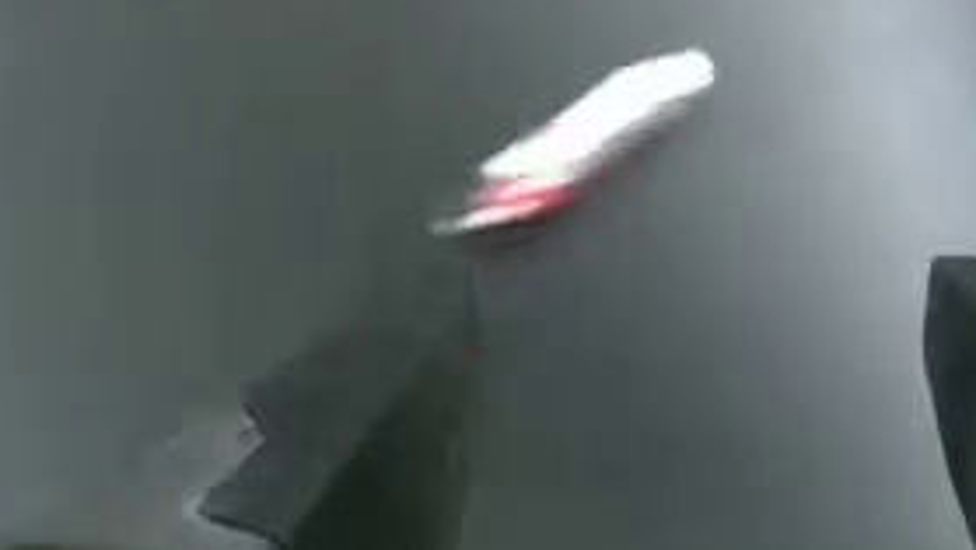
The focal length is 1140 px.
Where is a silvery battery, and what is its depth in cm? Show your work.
Location: (582, 145)
Edges: (446, 237), (707, 55)
Apparent size = √((707 - 446)² + (237 - 55)²) = 318 px
Actual size ≈ 6.6 cm
Depth = focal length · actual size / apparent size = 1140 · 6.6 / 318 = 23.7 cm
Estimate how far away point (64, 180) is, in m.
0.250
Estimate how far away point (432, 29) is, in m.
0.246
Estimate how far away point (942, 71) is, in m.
0.232
